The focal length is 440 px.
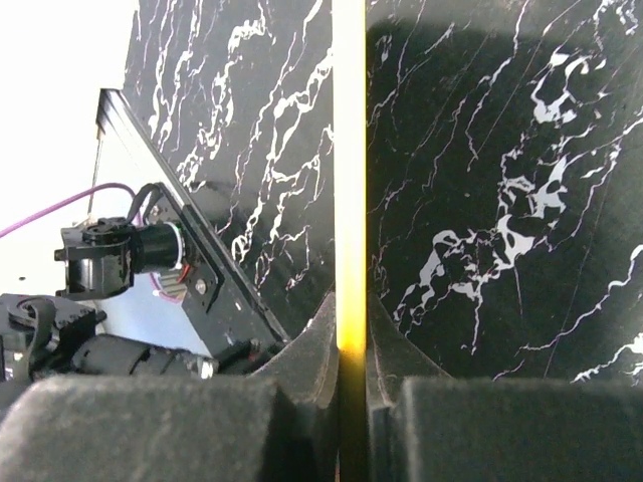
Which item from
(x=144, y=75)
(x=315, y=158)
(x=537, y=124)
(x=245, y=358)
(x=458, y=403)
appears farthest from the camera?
(x=144, y=75)

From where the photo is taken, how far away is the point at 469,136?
0.949ft

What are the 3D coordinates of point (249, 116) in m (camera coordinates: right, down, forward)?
(-0.075, -0.130, 0.467)

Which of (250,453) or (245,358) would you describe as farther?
(245,358)

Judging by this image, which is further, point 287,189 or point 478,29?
point 287,189

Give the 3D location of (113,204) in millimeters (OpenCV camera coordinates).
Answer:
(-356, -63, 778)

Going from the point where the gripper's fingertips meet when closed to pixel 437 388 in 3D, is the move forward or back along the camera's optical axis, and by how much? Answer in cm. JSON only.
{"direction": "back", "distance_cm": 11.6}

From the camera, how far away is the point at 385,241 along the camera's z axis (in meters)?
0.353

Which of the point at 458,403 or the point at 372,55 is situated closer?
the point at 458,403

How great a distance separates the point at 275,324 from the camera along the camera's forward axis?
0.481 m

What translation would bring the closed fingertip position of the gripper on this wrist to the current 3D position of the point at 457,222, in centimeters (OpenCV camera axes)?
(9.2, -3.2, 15.4)

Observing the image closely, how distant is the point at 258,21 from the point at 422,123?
0.737ft

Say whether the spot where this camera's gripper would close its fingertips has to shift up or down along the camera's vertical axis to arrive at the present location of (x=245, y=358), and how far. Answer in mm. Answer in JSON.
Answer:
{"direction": "down", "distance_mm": 70}

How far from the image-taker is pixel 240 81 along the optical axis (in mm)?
471

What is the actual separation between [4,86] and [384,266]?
0.618m

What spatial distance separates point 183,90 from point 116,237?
200 mm

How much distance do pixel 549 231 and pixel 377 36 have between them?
0.647 ft

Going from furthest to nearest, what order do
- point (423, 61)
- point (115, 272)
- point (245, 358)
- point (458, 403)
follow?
1. point (115, 272)
2. point (245, 358)
3. point (423, 61)
4. point (458, 403)

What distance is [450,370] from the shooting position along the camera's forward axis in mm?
321

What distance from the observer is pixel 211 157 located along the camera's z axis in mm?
531

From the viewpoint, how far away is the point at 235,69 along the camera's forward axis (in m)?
0.475

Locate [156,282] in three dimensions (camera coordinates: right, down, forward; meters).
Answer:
(-0.249, 0.064, 0.683)

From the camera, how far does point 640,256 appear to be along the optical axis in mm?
223

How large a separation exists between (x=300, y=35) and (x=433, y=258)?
0.775 feet

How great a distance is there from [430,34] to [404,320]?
0.215 metres

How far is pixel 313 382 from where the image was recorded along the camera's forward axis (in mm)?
76

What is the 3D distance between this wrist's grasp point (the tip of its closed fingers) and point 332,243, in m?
0.252
